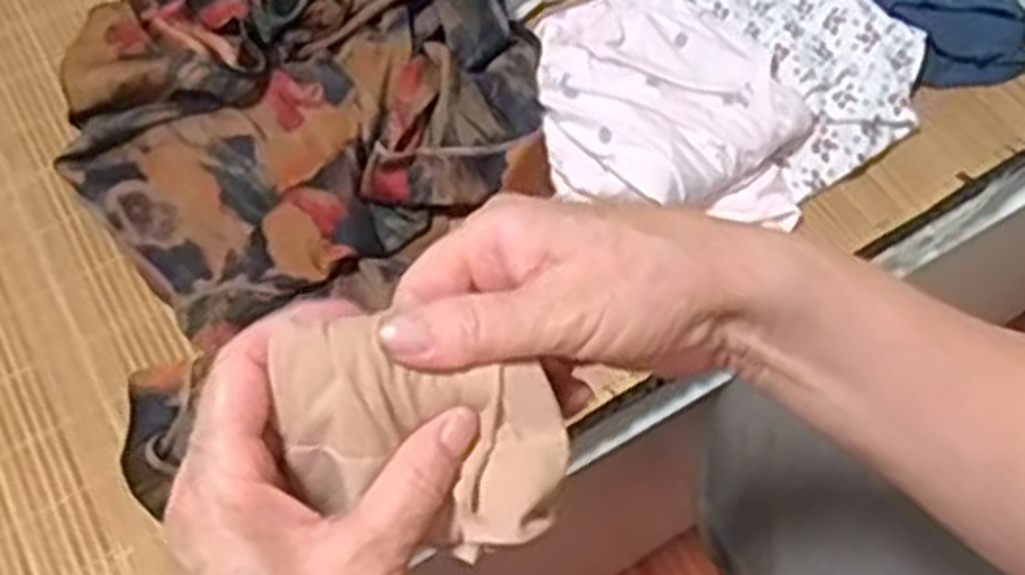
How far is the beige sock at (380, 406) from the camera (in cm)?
35.0
